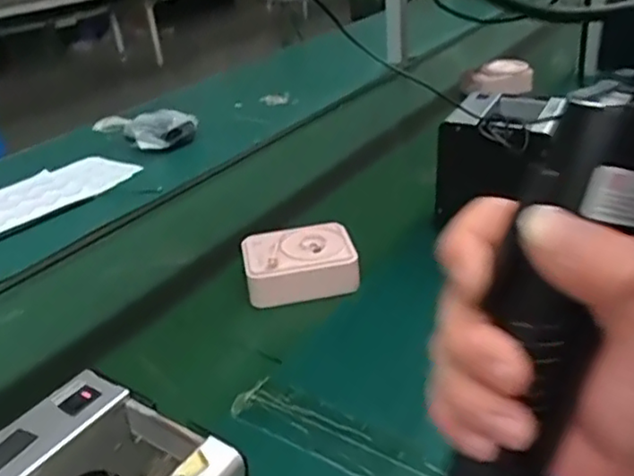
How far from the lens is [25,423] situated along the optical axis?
345 mm

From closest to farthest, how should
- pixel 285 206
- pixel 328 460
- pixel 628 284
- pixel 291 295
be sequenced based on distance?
pixel 628 284 < pixel 328 460 < pixel 291 295 < pixel 285 206

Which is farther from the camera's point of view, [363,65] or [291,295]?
[363,65]

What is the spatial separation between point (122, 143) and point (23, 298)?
1.611ft

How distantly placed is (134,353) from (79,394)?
27.7 cm

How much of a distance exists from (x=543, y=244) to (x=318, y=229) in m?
0.588

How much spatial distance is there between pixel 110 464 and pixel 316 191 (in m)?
0.881

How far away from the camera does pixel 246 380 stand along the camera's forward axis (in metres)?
0.634

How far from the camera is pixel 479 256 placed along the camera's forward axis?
22.0 cm

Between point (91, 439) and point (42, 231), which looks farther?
point (42, 231)

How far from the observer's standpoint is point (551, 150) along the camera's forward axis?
27.10 inches

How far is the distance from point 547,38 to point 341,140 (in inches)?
17.90

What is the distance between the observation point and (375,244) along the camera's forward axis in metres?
0.975

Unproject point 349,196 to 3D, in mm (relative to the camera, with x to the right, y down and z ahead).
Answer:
(58, -74, 1136)

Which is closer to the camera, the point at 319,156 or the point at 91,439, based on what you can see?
the point at 91,439

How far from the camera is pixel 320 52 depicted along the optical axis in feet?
5.961

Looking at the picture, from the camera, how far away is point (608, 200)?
0.619 ft

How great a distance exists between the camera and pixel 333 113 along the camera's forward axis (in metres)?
1.333

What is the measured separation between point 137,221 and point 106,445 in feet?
1.644

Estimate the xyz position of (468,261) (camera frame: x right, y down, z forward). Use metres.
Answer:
(0.053, 0.008, 0.221)

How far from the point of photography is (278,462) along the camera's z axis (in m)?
0.508

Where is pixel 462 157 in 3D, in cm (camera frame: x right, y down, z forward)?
(17.0, -9.4, 74.3)

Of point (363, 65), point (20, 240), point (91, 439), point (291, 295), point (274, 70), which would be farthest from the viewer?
point (274, 70)
